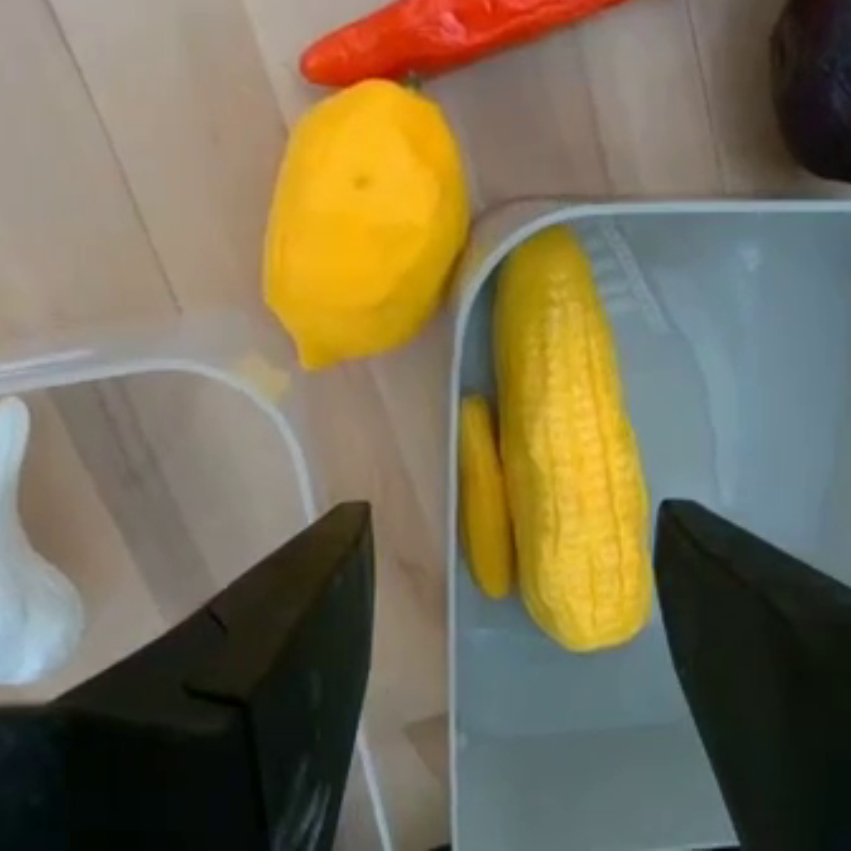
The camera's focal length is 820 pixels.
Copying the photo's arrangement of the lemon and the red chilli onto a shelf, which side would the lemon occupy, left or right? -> left
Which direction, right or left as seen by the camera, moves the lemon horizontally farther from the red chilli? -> left
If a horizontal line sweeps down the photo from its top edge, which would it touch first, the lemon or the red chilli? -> the red chilli
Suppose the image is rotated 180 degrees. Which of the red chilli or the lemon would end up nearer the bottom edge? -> the red chilli
